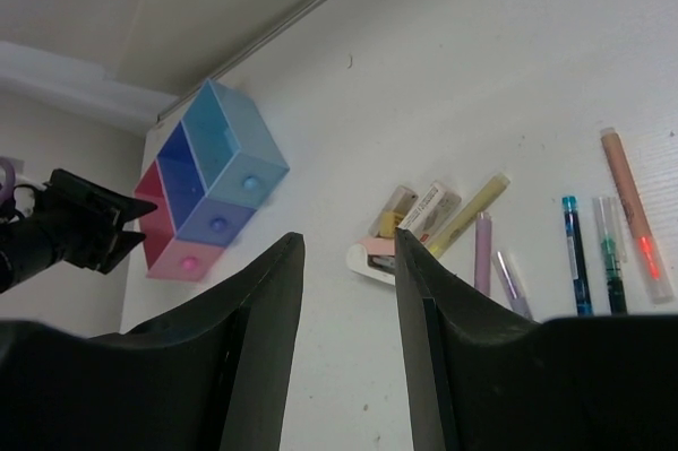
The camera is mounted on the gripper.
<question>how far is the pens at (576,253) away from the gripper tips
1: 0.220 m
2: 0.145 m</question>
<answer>1</answer>
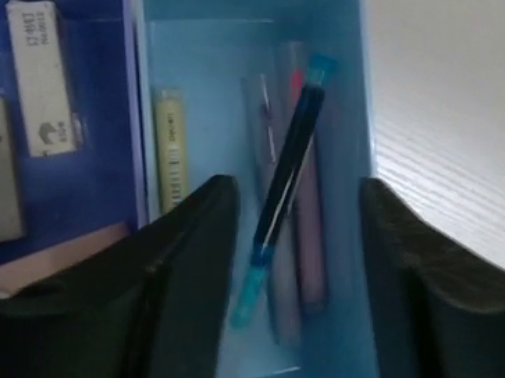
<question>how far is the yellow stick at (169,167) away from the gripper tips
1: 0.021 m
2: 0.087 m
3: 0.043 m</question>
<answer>2</answer>
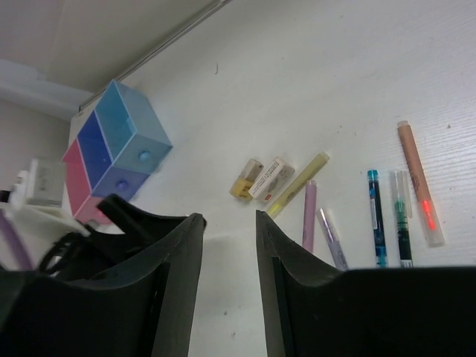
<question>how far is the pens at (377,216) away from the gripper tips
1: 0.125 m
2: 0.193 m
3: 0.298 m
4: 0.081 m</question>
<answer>2</answer>
